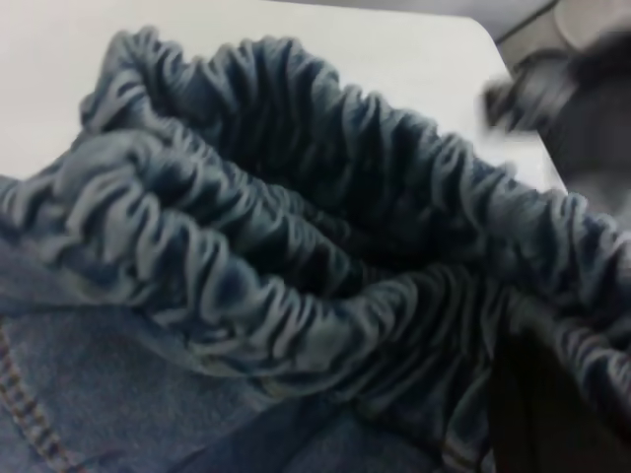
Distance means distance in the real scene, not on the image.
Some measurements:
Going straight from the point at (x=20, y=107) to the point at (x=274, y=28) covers 19.1 cm.
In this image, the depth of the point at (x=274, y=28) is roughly 43.3 cm.
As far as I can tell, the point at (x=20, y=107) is 31.2 cm from the camera.
